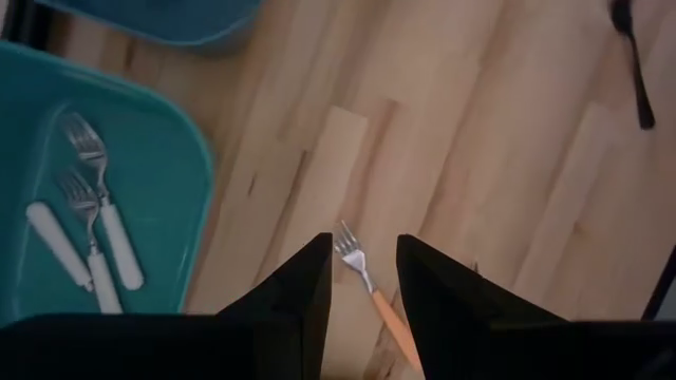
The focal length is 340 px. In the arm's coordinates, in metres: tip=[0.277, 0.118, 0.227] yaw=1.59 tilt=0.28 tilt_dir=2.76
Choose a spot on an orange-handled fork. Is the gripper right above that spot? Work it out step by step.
Orange-handled fork: at (376, 295)
Going straight down, the gripper lands at: (325, 189)
Error right in the image ≈ 0.057 m
Error up in the image ≈ -0.117 m
Image right, in the arm's axes = (cos(yaw), sin(yaw)) = (cos(1.59), sin(1.59)) = (-0.019, 1.000)
Image up, in the arm's axes = (-sin(yaw), cos(yaw)) = (-1.000, -0.019)
Move = error right * image right + error up * image up = 0.057 * (-0.019, 1.000) + (-0.117) * (-1.000, -0.019) = (0.116, 0.059) m
New position = tip + move = (0.277, 0.118) + (0.116, 0.059) = (0.393, 0.177) m
Length of the move = sqrt(0.116^2 + 0.059^2) = 0.130 m
Lined up (within 0.02 m)? 0.130 >= 0.02, so no
